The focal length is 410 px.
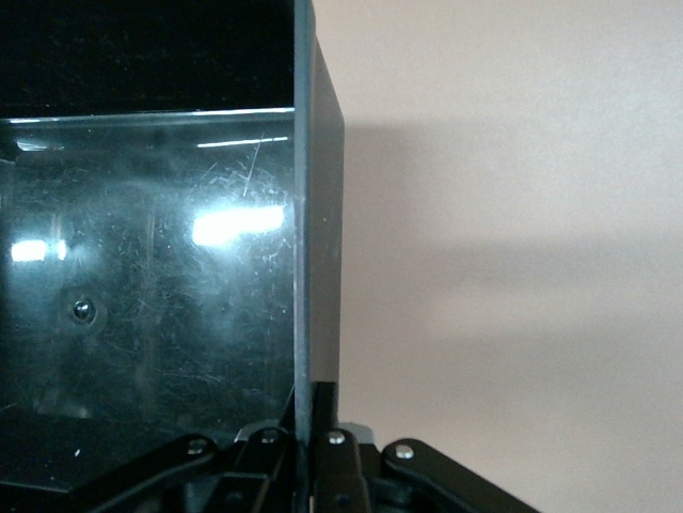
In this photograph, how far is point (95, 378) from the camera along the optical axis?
0.251m

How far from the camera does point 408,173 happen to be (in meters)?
0.267

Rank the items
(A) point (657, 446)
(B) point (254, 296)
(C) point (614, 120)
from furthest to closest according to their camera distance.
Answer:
(A) point (657, 446)
(C) point (614, 120)
(B) point (254, 296)

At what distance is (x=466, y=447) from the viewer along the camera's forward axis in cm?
28.9

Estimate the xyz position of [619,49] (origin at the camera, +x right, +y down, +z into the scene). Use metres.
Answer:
(0.171, -0.130, 0.255)

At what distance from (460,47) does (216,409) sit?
10.49 inches

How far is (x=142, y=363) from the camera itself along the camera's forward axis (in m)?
0.246

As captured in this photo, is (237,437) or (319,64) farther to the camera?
(237,437)

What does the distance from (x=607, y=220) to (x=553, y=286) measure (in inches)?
2.16

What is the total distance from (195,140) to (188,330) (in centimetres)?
11.0

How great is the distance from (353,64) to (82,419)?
0.278 meters

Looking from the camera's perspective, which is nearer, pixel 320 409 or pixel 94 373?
pixel 320 409

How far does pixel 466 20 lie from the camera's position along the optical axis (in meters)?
0.255

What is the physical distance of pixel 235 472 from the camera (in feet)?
0.322

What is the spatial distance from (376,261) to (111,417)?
0.191 m

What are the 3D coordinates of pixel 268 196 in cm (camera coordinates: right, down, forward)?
(-4.2, -3.5, 23.1)

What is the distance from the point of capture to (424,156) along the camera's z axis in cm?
26.6

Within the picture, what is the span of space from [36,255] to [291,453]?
0.229 metres

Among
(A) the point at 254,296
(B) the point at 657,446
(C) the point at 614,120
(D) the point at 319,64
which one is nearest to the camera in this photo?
(D) the point at 319,64

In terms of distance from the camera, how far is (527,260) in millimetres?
272

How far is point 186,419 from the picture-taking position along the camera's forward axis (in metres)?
0.244

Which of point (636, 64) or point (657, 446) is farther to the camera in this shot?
point (657, 446)

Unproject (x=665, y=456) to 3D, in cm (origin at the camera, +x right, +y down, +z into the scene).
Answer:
(22.3, 13.8, 28.5)
